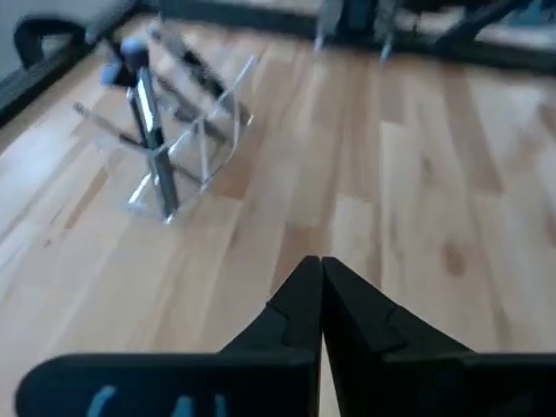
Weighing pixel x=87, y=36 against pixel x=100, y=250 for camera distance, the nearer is pixel x=100, y=250.
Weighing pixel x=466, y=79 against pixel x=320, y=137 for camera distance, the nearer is pixel x=320, y=137.
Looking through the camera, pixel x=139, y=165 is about thirty-nine centimetres away.
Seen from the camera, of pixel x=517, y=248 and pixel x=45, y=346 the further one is pixel x=517, y=248.
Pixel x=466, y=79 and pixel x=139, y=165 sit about forty-nine centimetres from each other.
